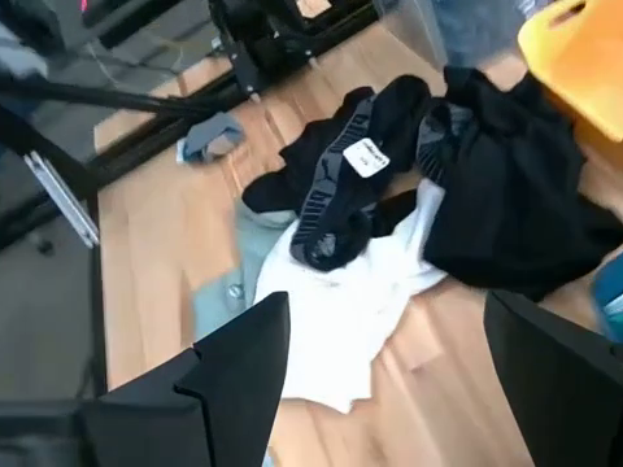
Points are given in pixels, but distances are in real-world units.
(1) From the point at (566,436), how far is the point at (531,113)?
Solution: The distance is about 40.9 cm.
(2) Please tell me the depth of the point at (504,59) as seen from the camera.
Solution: About 52.0 cm from the camera.
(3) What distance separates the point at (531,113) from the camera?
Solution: It's about 40.2 cm away.
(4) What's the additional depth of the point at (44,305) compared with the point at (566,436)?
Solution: Just about 201.3 cm.
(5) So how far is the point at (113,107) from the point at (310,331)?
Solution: Estimated: 46.6 cm.
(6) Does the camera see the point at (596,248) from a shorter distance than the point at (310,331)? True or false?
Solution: True
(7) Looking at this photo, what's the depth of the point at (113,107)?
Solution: 64.8 cm.
